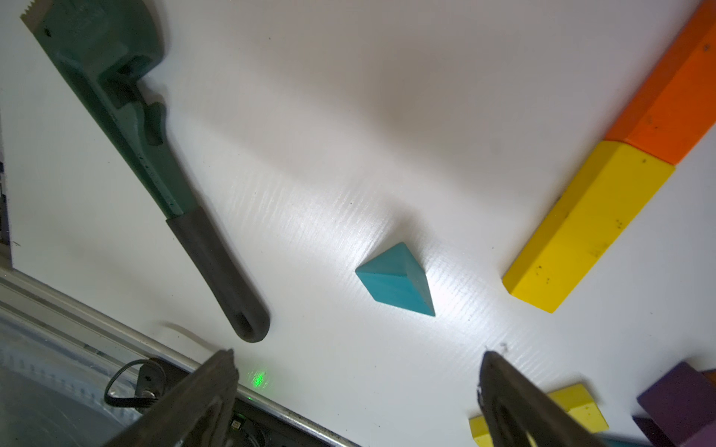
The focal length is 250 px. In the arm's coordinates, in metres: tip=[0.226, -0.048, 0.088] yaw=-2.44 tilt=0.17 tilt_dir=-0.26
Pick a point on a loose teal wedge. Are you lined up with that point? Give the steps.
Loose teal wedge: at (395, 281)
Spot straight below the gripper: (367, 269)
Error right in the image ≈ 0.016 m
Error up in the image ≈ 0.003 m
Image right, in the arm's axes = (cos(yaw), sin(yaw)) = (cos(-2.44), sin(-2.44)) = (-0.764, -0.645)
Image up, in the arm's axes = (-sin(yaw), cos(yaw)) = (0.645, -0.764)
Move = error right × image right + error up × image up = 0.016 × (-0.764, -0.645) + 0.003 × (0.645, -0.764) = (-0.010, -0.013) m
Target = tip + move = (0.226, -0.048) + (-0.010, -0.013) = (0.216, -0.061) m
Distance to move = √((-0.010)² + (-0.013)²) = 0.016 m
Lined up (within 0.02 m)? 0.016 < 0.02, so yes
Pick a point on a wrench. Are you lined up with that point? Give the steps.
Wrench: at (154, 154)
Spot straight below the gripper: (367, 269)
Error right in the image ≈ -0.130 m
Error up in the image ≈ 0.066 m
Image right, in the arm's axes = (cos(yaw), sin(yaw)) = (cos(-2.44), sin(-2.44)) = (-0.764, -0.645)
Image up, in the arm's axes = (-sin(yaw), cos(yaw)) = (0.645, -0.764)
Move = error right × image right + error up × image up = -0.130 × (-0.764, -0.645) + 0.066 × (0.645, -0.764) = (0.142, 0.033) m
Target = tip + move = (0.226, -0.048) + (0.142, 0.033) = (0.368, -0.015) m
Distance to move = √(0.142² + 0.033²) = 0.146 m
Lined up (within 0.02 m)? 0.146 ≥ 0.02, so no
